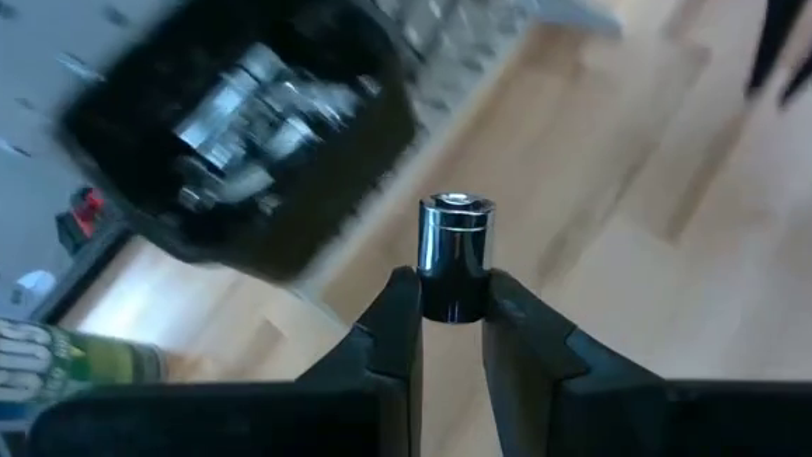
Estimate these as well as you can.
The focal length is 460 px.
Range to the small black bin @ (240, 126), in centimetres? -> The camera is 19.6cm from the small black bin @ (240, 126).
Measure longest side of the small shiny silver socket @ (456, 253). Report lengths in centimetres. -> It measures roughly 2.6cm.
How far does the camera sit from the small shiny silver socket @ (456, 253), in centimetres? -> Depth: 9.1cm.
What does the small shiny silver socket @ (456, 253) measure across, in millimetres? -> 13mm wide.
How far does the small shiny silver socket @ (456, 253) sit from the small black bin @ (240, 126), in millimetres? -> 141mm
